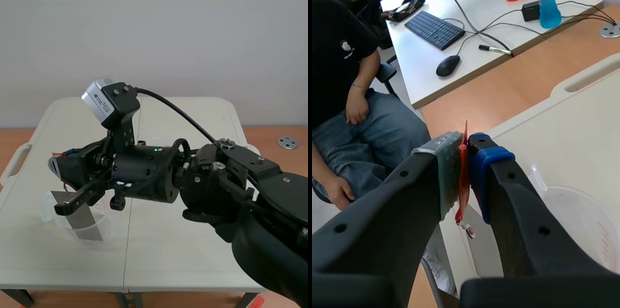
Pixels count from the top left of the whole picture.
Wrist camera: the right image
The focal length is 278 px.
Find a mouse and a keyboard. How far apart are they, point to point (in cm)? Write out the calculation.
Mouse: at (447, 66), depth ≈ 88.1 cm
Keyboard: at (435, 29), depth ≈ 109.9 cm
Difference across the image ≈ 21.7 cm
Depth difference = 109.9 − 88.1 = 21.8 cm
Total distance = √(difference across the image² + depth difference²) = √(21.7² + 21.8²) = 30.8 cm
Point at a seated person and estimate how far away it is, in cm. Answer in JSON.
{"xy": [323, 74], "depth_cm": 100.8}
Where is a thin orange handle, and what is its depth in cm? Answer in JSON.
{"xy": [464, 181], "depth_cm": 12.5}
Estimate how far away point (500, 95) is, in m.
0.75
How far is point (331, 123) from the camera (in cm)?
108.5
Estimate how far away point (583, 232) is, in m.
0.19
